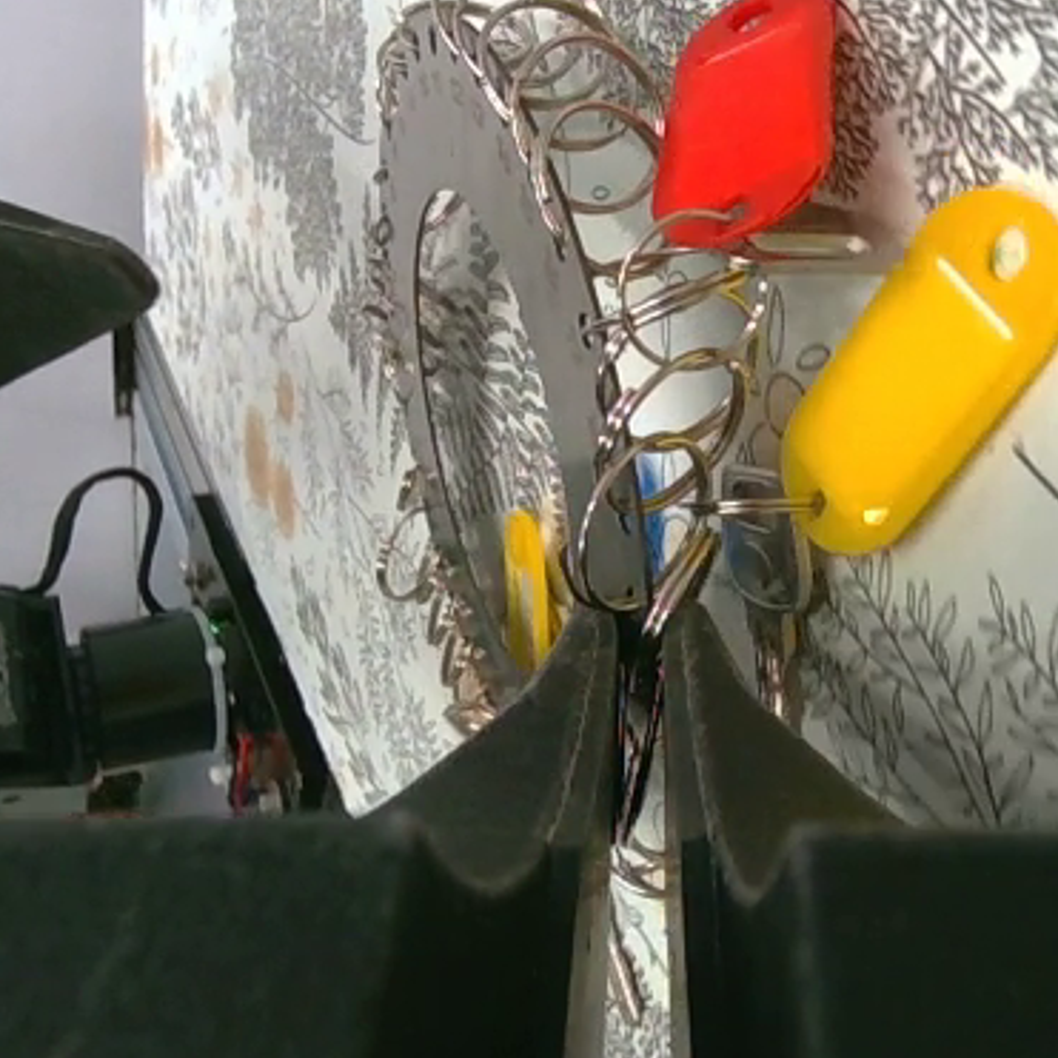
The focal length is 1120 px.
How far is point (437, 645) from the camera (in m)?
0.283
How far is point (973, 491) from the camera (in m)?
0.130
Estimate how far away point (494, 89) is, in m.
0.150
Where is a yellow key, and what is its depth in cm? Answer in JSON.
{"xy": [953, 335], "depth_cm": 12.4}
